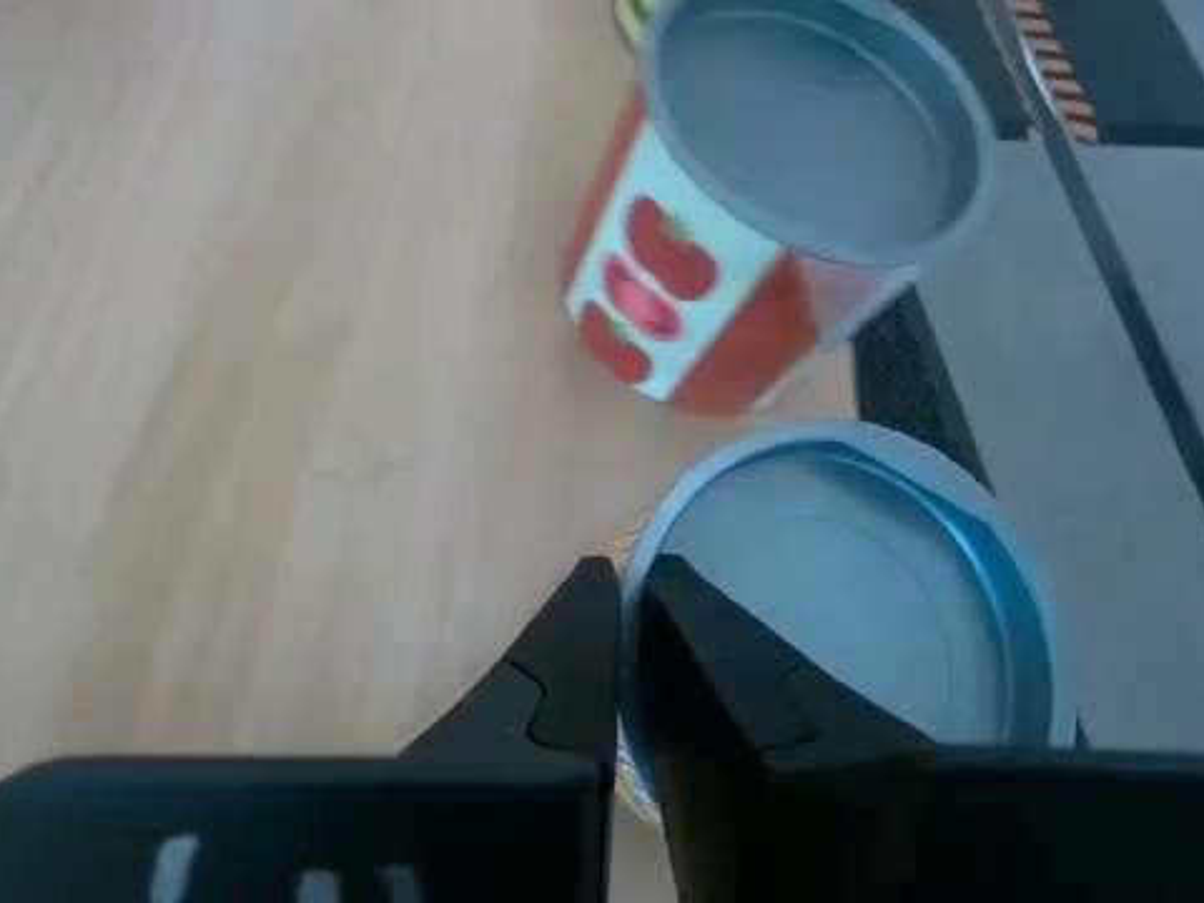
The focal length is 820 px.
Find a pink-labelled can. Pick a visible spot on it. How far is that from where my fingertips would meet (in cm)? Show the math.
Where the fingertips would meet: at (626, 598), depth ≈ 10.9 cm
Pink-labelled can: at (793, 184), depth ≈ 12.0 cm
Ahead = object depth − fingertip depth = 12.0 − 10.9 = 1.1 cm
Right of the fingertips ≈ 2.6 cm
Down from the fingertips ≈ -5.9 cm
Total distance = √(ahead² + right² + down²) = √(1.1² + 2.6² + (-5.9)²) = 6.5 cm
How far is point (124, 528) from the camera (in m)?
0.133
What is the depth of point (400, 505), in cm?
14.4
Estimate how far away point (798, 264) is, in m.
0.120
